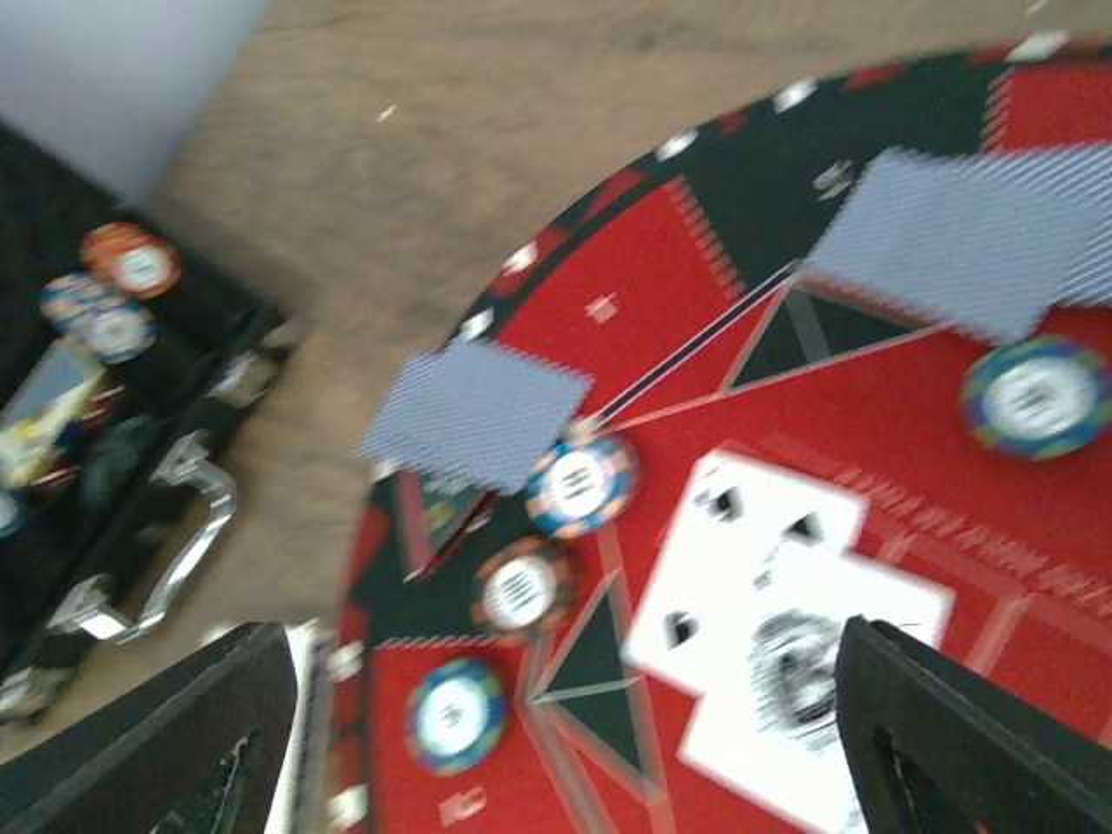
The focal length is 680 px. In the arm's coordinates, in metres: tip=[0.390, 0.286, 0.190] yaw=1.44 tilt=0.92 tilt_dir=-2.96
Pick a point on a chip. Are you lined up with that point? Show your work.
Chip: pixel (1036, 398)
Going straight down, the gripper lands at: (743, 697)
Gap right in the picture ≈ 0.109 m
Gap up in the picture ≈ 0.091 m
Picture right, in the arm's axes = (cos(yaw), sin(yaw)) = (cos(1.44), sin(1.44)) = (0.130, 0.991)
Picture up, in the arm's axes = (-sin(yaw), cos(yaw)) = (-0.991, 0.130)
Move = gap right * picture right + gap up * picture up = 0.109 * (0.130, 0.991) + 0.091 * (-0.991, 0.130) = (-0.076, 0.120) m
Target = tip + move = (0.390, 0.286) + (-0.076, 0.120) = (0.314, 0.406) m
Length of the move = sqrt((-0.076)^2 + 0.120^2) = 0.142 m
Lined up (within 0.02 m)? 0.142 >= 0.02, so no
